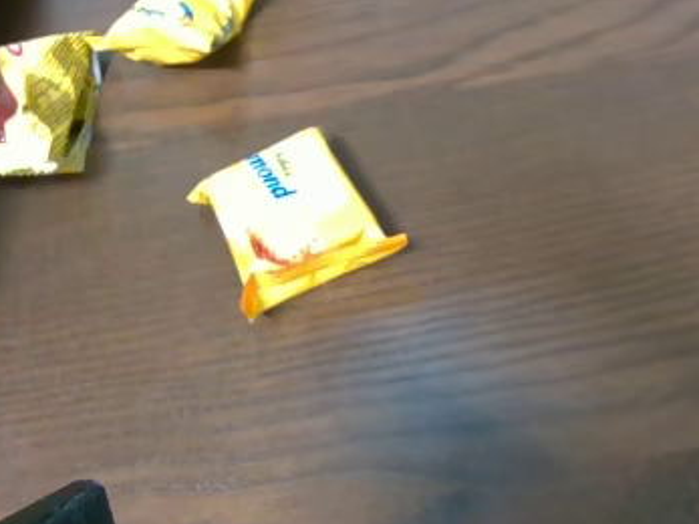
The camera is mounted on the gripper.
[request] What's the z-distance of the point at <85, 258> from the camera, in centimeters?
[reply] 27.4
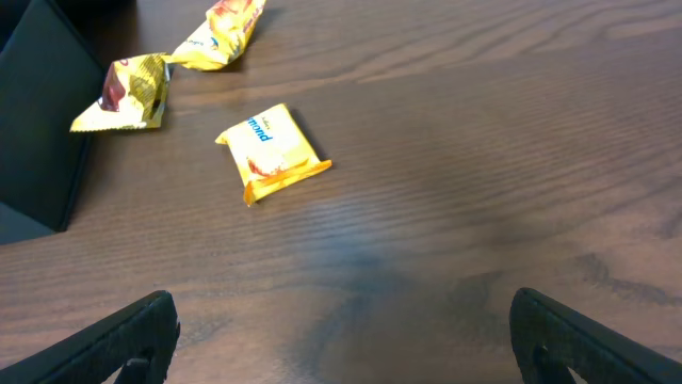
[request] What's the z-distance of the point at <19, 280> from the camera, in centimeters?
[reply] 22.2
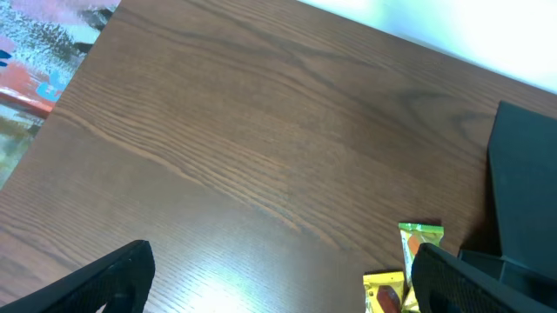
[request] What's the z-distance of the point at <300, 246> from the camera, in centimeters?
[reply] 40.8
